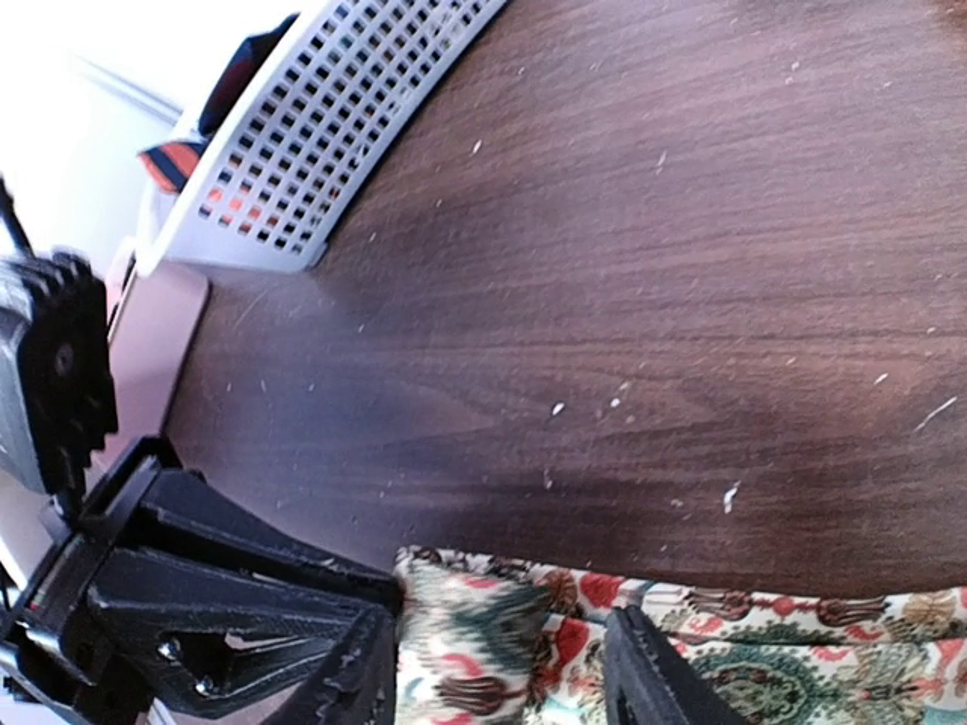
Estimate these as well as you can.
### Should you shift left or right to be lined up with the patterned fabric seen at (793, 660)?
right

